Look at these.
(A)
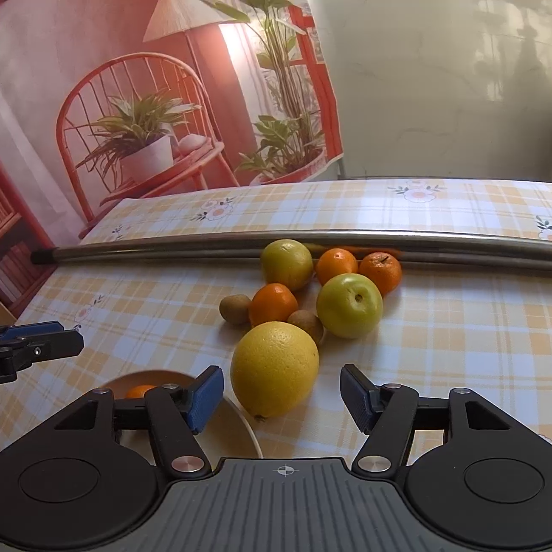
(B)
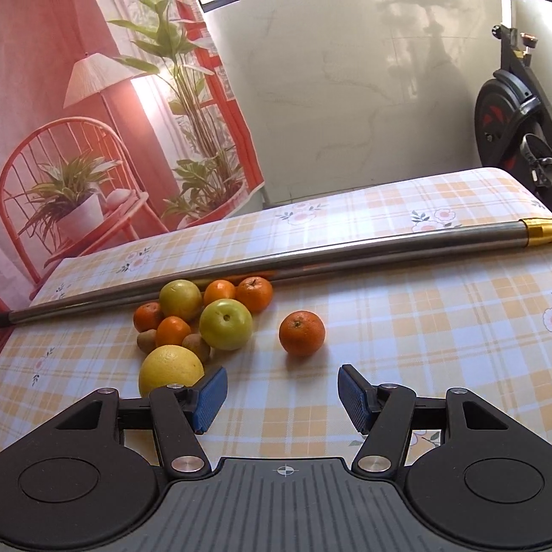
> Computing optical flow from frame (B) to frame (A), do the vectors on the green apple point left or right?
right
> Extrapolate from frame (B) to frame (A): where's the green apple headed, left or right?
right
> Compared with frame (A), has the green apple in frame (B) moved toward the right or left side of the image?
left
